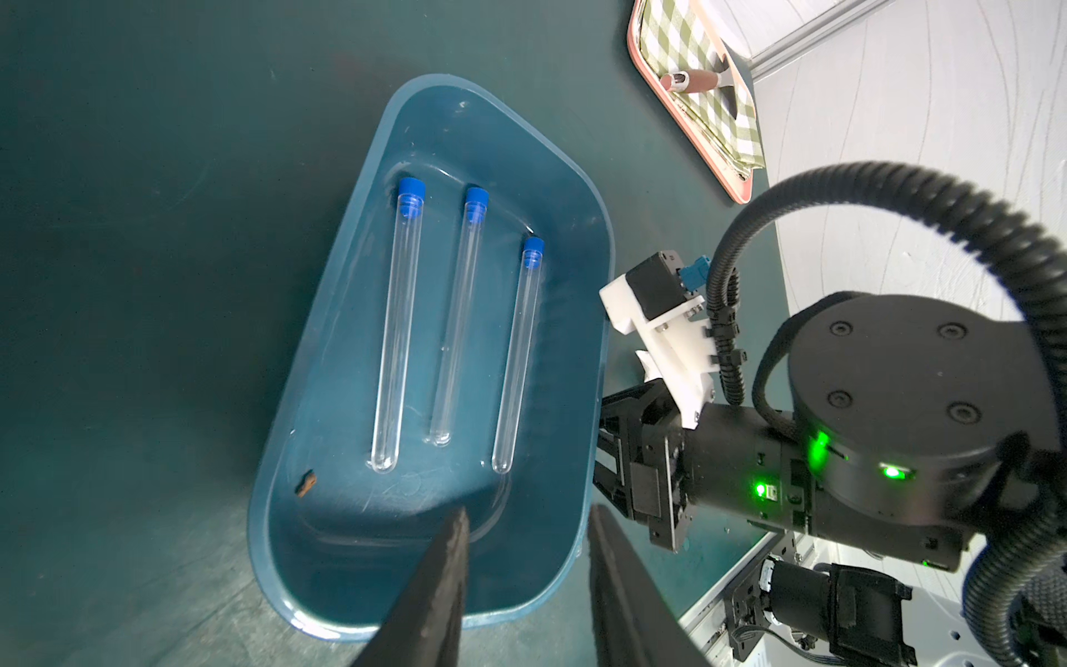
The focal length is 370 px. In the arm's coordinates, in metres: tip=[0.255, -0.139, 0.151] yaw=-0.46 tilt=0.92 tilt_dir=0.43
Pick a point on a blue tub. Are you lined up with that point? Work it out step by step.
Blue tub: at (357, 519)
Going straight down, the gripper lands at: (366, 467)
Gap right in the picture: about -0.002 m
Gap up in the picture: about -0.025 m
Picture right, in the arm's axes = (cos(yaw), sin(yaw)) = (cos(-0.46), sin(-0.46)) = (0.896, -0.444)
Picture up, in the arm's axes = (-sin(yaw), cos(yaw)) = (0.444, 0.896)
Move = gap right * picture right + gap up * picture up = -0.002 * (0.896, -0.444) + (-0.025) * (0.444, 0.896) = (-0.013, -0.022) m
Goal = tip + move = (0.255, -0.139) + (-0.013, -0.022) = (0.242, -0.161) m
Length of the move = sqrt((-0.013)^2 + (-0.022)^2) = 0.026 m
Lined up (within 0.02 m)? 0.026 >= 0.02, so no
